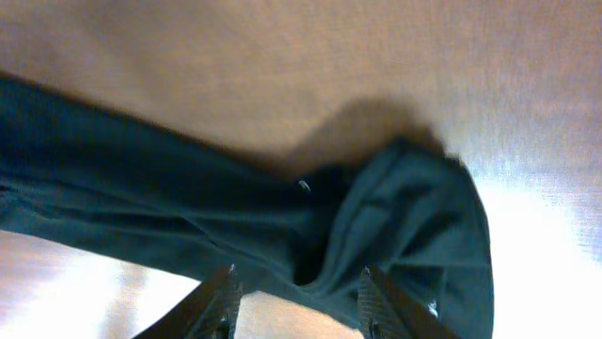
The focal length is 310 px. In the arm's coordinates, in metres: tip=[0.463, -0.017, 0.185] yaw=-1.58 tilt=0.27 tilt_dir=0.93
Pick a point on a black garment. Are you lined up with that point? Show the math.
Black garment: pixel (118, 189)
Going straight down, the gripper lands at: (346, 152)
Error right in the image ≈ -0.229 m
Error up in the image ≈ -0.046 m
Image right, in the arm's axes = (cos(yaw), sin(yaw)) = (cos(-1.58), sin(-1.58)) = (-0.009, -1.000)
Image up, in the arm's axes = (-sin(yaw), cos(yaw)) = (1.000, -0.009)
Move = error right × image right + error up × image up = -0.229 × (-0.009, -1.000) + (-0.046) × (1.000, -0.009) = (-0.044, 0.229) m
Goal = tip + move = (0.463, -0.017) + (-0.044, 0.229) = (0.419, 0.212) m
Distance to move = √((-0.044)² + 0.229²) = 0.233 m
Lined up (within 0.02 m)? 0.233 ≥ 0.02, so no
